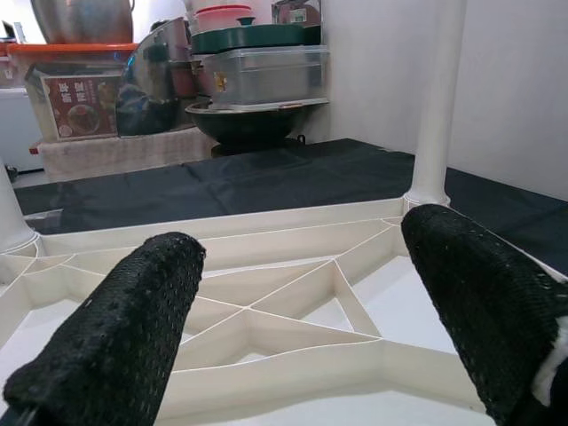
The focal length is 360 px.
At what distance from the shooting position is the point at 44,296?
301 mm

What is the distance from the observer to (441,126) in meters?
0.403

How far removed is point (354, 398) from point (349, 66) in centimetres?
82.8

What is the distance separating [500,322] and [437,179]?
15.39 inches

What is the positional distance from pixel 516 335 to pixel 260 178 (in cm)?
59.7

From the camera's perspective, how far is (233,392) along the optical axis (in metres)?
0.210

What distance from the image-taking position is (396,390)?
212mm

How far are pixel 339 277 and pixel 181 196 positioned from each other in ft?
1.173

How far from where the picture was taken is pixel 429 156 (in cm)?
41.7

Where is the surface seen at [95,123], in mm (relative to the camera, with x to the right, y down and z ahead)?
(-591, -274, 1097)

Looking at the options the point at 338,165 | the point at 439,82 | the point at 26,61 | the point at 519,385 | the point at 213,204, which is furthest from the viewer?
the point at 26,61

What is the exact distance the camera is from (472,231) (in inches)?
3.05

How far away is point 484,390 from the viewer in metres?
0.071

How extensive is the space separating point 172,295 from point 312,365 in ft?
0.512

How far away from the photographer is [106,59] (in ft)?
3.466

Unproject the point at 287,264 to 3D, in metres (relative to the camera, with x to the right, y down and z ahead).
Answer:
(0.000, 0.052, 0.360)

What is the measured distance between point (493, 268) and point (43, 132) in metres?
1.292

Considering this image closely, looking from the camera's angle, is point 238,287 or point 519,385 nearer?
point 519,385

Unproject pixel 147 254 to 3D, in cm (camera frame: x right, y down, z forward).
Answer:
(-3.1, 0.9, 7.9)

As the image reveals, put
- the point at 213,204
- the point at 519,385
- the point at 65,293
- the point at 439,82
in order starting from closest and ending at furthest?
the point at 519,385
the point at 65,293
the point at 439,82
the point at 213,204

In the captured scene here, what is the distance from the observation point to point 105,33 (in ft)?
3.540

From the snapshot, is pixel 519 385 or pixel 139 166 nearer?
pixel 519 385

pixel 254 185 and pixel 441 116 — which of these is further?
pixel 254 185
